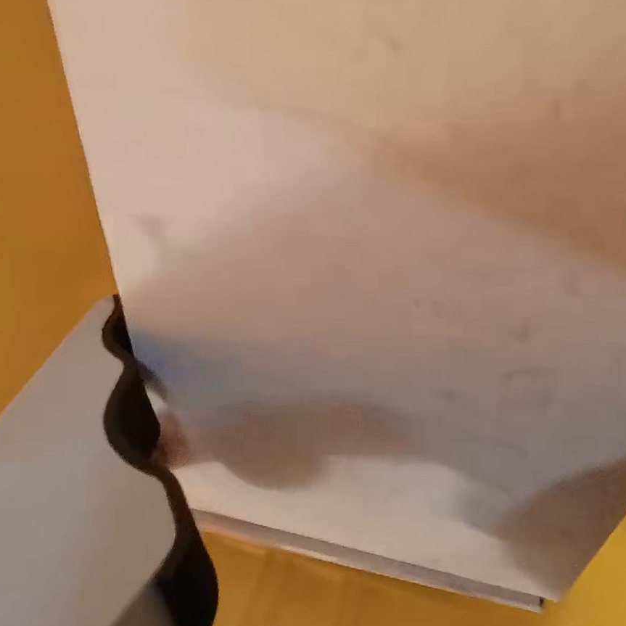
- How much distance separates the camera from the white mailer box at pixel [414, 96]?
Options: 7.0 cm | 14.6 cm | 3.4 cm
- 7.0 cm
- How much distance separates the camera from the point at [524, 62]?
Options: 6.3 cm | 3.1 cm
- 6.3 cm
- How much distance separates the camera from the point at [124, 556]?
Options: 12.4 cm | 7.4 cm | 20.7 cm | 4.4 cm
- 7.4 cm
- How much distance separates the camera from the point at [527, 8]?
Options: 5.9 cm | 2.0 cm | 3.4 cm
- 5.9 cm
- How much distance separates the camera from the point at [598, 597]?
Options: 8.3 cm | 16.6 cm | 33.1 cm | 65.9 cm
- 16.6 cm
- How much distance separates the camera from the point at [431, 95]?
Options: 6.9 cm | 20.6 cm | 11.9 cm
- 6.9 cm
